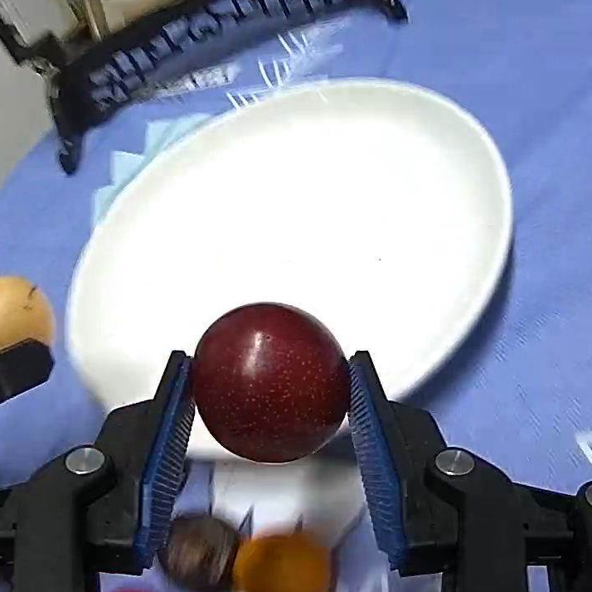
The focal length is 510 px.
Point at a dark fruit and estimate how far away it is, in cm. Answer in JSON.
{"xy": [270, 384], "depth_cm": 10.5}
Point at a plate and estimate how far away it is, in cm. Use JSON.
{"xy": [358, 205], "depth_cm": 30.1}
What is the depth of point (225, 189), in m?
0.36
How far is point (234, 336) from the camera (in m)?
0.11
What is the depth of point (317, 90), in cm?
34.9
